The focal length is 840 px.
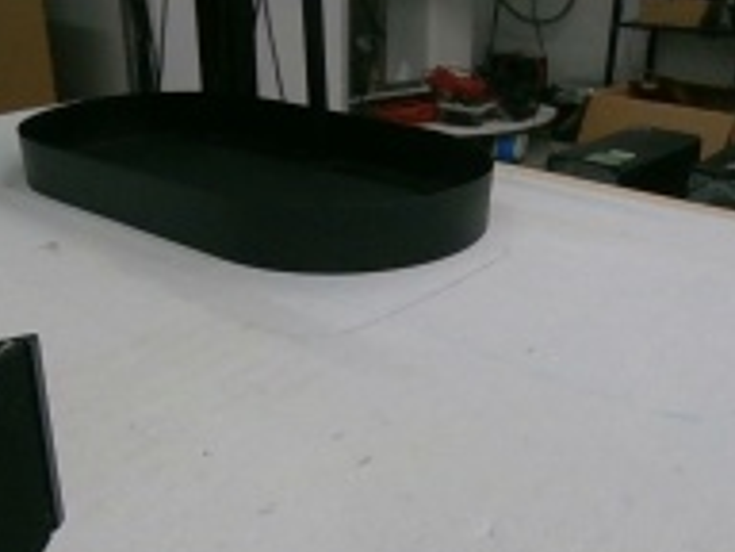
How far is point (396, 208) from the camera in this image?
0.35 metres

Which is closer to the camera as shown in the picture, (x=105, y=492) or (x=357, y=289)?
(x=105, y=492)

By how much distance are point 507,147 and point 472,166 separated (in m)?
2.61

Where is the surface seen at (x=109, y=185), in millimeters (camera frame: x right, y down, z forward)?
(-126, -43, 408)

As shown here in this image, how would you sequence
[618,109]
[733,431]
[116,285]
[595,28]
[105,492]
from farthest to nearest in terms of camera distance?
[595,28], [618,109], [116,285], [733,431], [105,492]

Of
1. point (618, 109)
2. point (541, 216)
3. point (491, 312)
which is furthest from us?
point (618, 109)

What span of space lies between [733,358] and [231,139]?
366 mm

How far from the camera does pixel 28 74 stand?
1957mm

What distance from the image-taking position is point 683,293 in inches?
13.18

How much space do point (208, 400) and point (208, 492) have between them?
0.05 meters

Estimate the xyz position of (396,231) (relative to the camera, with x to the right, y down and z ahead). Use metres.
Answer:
(0.012, -0.018, 0.351)

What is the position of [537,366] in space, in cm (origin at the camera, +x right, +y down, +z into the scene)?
(5.7, 3.0, 27.8)

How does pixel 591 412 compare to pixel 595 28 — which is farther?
pixel 595 28

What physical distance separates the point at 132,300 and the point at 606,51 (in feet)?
10.20

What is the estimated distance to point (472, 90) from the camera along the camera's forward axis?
9.867 ft

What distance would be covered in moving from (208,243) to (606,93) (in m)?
2.50

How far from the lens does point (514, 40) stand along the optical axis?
11.092 ft

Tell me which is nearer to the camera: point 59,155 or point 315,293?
point 315,293

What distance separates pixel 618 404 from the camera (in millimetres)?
256

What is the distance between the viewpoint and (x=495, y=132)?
295.1 cm

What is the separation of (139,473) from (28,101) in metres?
1.96

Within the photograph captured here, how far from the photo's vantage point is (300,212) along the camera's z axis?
1.129 ft

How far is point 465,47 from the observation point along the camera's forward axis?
3178mm
